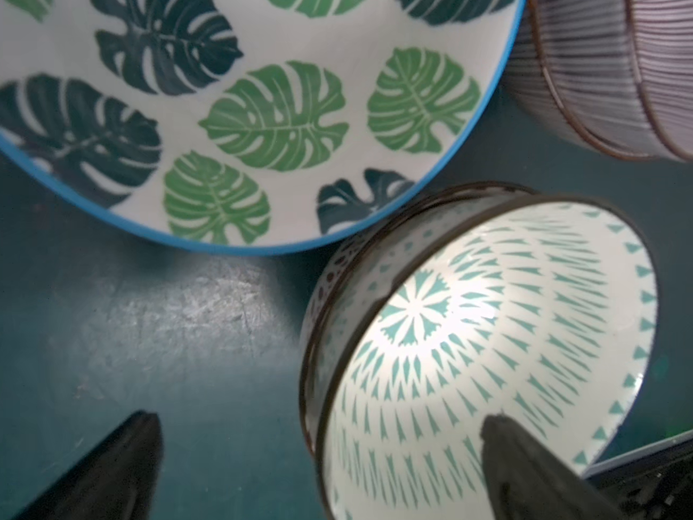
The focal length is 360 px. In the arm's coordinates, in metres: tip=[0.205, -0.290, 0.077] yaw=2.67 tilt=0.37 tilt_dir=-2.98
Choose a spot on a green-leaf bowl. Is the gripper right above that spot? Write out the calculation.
Green-leaf bowl: at (236, 80)
Spot straight below the gripper: (317, 422)
Error right in the image: about -0.013 m
Error up in the image: about 0.088 m
Image right, in the arm's axes = (cos(yaw), sin(yaw)) = (cos(2.67), sin(2.67)) = (-0.891, 0.454)
Image up, in the arm's axes = (-sin(yaw), cos(yaw)) = (-0.454, -0.891)
Move = error right * image right + error up * image up = -0.013 * (-0.891, 0.454) + 0.088 * (-0.454, -0.891) = (-0.028, -0.084) m
New position = tip + move = (0.205, -0.290) + (-0.028, -0.084) = (0.177, -0.374) m
Distance to move = sqrt((-0.028)^2 + (-0.084)^2) = 0.089 m
Lined up (within 0.02 m)? 0.089 >= 0.02, so no
